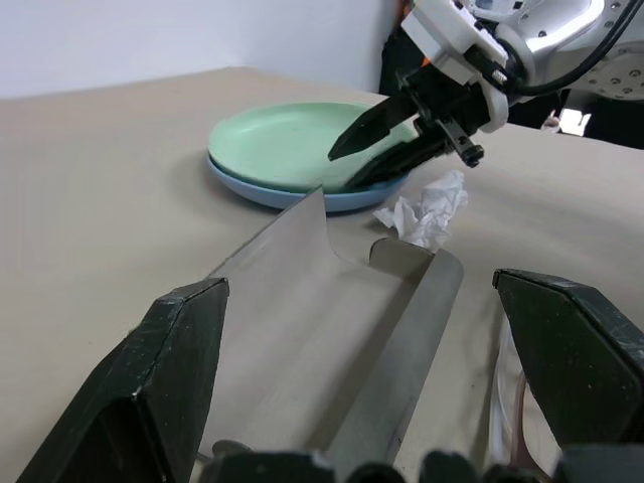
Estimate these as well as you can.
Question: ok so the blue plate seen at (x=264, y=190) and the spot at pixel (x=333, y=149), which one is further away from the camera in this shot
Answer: The spot at pixel (x=333, y=149).

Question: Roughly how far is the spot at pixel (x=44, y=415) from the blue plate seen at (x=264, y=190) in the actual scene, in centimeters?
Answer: 17cm.

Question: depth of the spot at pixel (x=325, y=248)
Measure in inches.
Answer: 9in.

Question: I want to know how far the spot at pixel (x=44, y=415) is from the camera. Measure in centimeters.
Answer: 14cm.

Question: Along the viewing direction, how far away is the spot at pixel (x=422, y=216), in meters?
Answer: 0.25m.

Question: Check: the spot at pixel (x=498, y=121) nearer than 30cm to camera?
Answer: Yes.

